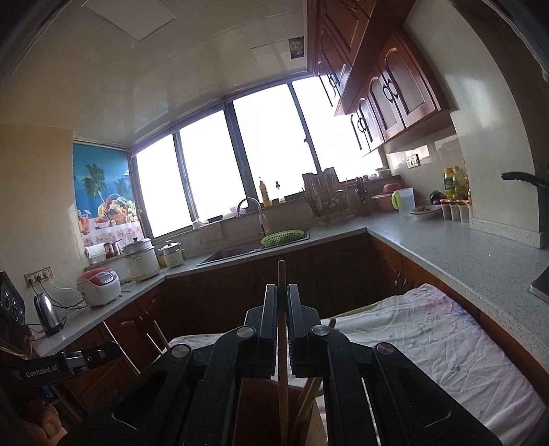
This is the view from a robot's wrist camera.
Q1. Report the point-to-point distance between pixel (144, 307) and pixel (234, 304).
1: 12.0 inches 2: 23.7 inches
A1. 2

Q2. Looking from the camera, how much further away is pixel (144, 307) than the holder seen at (261, 412)?
1: 18.4 inches 2: 69.1 inches 3: 35.7 inches
A2. 3

Q3. between pixel (416, 240) and pixel (452, 294) which is further from camera
1: pixel (452, 294) 2: pixel (416, 240)
A3. 2

Q4. depth from camera for pixel (321, 132)
1: 325.0 inches 2: 147.8 inches 3: 67.2 inches
A4. 3

